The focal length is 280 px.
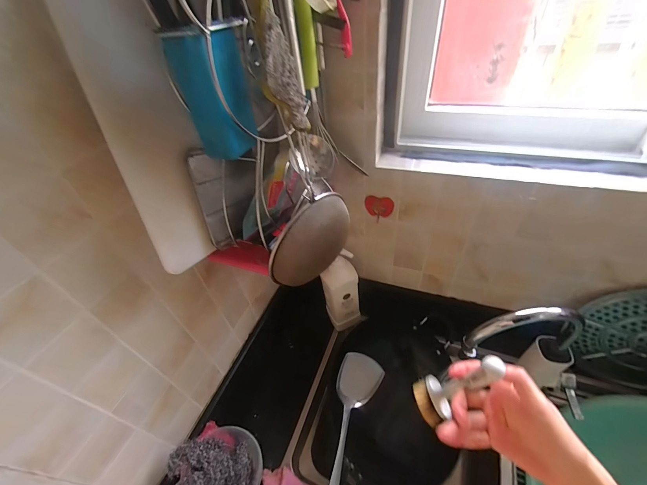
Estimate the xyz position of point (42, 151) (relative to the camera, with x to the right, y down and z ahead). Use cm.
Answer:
(-27.4, -8.8, 27.6)

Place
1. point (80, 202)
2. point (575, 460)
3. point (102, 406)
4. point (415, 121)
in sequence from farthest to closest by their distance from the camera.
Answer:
point (415, 121) → point (102, 406) → point (80, 202) → point (575, 460)

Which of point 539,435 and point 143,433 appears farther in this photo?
point 143,433

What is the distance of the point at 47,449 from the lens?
33.4 centimetres

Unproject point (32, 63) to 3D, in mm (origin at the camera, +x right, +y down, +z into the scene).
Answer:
(-281, -173, 275)

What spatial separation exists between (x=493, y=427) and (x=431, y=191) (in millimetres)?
395

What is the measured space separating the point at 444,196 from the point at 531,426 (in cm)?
39.0

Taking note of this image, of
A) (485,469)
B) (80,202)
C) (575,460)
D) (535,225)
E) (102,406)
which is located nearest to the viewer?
(575,460)

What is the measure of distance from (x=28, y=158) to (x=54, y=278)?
0.128 meters

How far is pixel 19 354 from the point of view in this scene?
29.4 centimetres

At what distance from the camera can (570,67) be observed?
0.717 meters

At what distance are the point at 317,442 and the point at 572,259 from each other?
67.3 centimetres

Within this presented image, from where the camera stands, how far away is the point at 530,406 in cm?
28.6

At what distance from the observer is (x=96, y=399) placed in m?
0.376

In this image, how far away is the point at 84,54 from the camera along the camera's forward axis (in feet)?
0.893

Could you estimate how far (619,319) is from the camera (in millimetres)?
574

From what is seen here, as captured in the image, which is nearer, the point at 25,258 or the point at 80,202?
the point at 25,258

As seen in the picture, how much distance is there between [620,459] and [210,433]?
33.56 inches

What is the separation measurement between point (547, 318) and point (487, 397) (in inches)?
9.07

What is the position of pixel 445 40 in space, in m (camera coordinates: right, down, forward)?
(0.293, -0.484, 0.679)

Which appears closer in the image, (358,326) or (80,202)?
(80,202)

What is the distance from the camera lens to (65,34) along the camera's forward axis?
0.843 ft

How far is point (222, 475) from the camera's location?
0.491 meters
